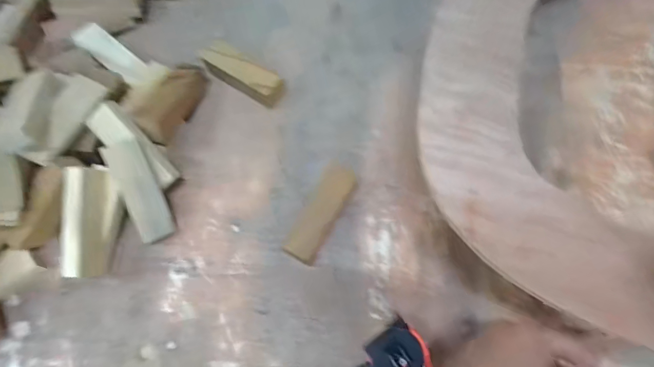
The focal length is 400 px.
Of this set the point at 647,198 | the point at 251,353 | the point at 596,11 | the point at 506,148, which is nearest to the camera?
the point at 506,148

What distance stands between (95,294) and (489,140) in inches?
19.42

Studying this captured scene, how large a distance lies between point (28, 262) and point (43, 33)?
36.2cm

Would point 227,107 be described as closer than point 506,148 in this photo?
No

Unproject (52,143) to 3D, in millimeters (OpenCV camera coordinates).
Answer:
(-323, -47, 468)

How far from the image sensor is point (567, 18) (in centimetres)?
62.3

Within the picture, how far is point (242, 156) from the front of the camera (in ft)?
1.826

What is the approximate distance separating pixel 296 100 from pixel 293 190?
149 millimetres

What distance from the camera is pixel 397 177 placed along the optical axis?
21.20 inches

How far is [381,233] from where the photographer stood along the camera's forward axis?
0.514 m

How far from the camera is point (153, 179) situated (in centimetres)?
49.8

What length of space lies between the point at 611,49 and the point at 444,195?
1.502 feet

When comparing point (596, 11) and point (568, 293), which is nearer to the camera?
point (568, 293)

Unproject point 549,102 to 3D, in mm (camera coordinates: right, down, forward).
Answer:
(314, -114, 560)

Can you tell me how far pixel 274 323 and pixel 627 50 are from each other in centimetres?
66.1

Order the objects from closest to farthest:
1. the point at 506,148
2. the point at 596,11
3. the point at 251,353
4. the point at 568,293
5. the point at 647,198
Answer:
1. the point at 568,293
2. the point at 506,148
3. the point at 251,353
4. the point at 647,198
5. the point at 596,11

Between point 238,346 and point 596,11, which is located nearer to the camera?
point 238,346

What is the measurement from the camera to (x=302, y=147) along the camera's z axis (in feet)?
1.851

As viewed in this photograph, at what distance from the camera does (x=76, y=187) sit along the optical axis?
0.462m

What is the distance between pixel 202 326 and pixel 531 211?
15.29 inches

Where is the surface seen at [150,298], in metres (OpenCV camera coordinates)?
(-0.220, 0.143, 0.494)

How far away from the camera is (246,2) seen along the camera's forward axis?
68.9 centimetres

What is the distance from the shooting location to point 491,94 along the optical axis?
418mm
